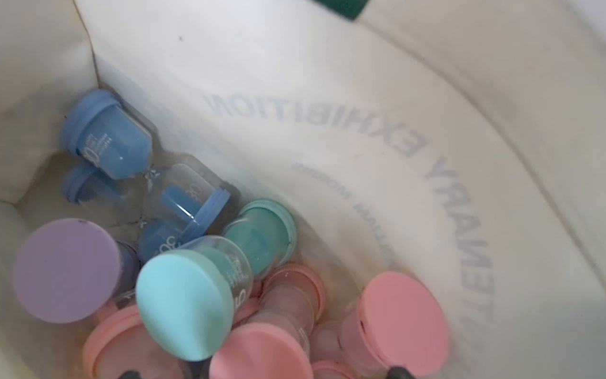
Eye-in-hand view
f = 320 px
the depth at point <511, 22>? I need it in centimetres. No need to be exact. Approximately 8 cm
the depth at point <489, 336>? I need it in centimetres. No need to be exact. Approximately 14 cm
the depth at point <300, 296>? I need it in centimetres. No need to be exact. Approximately 19 cm
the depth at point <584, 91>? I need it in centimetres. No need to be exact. Approximately 9 cm
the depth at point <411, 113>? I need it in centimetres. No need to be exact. Approximately 11 cm
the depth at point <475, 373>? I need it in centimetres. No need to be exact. Approximately 15 cm
